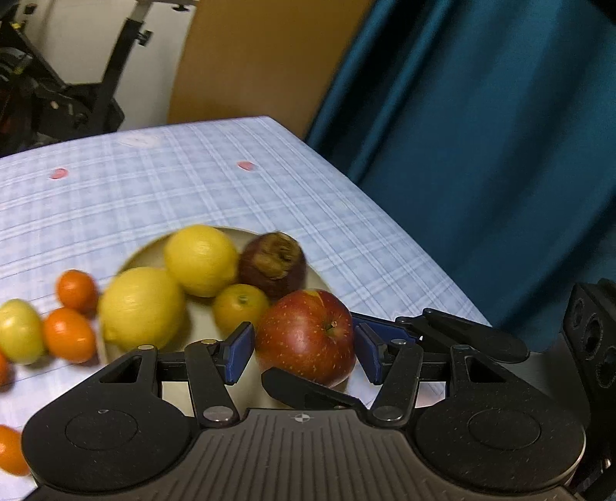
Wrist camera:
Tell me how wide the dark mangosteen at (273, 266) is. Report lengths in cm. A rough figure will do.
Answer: That'd be about 5 cm.
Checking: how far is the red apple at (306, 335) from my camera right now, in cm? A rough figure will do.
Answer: 13 cm or so.
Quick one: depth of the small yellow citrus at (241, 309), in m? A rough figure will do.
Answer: The small yellow citrus at (241, 309) sits about 0.17 m away.
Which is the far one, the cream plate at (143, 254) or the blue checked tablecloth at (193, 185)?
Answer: Probably the blue checked tablecloth.
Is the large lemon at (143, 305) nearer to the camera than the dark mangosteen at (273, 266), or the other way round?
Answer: The large lemon is closer.
